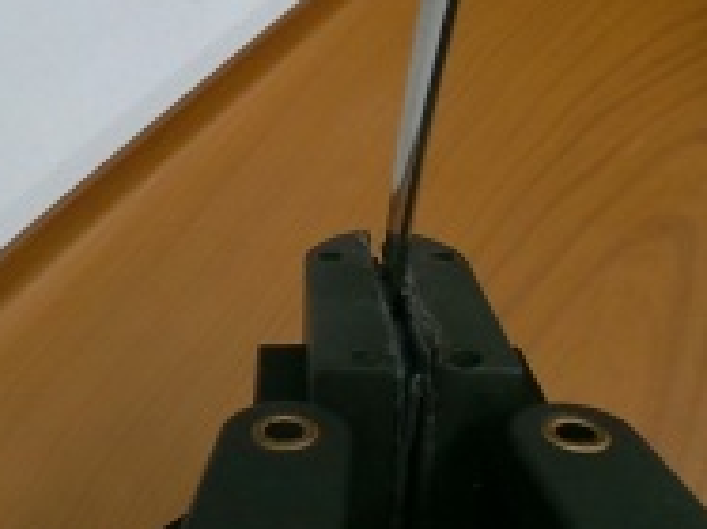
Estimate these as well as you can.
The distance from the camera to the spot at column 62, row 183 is 245 mm.
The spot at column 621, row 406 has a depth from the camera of 227 mm.
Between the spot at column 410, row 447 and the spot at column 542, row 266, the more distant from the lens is the spot at column 542, row 266.
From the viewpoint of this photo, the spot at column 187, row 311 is 223 mm away.
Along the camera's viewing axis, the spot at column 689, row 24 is 330 mm out.
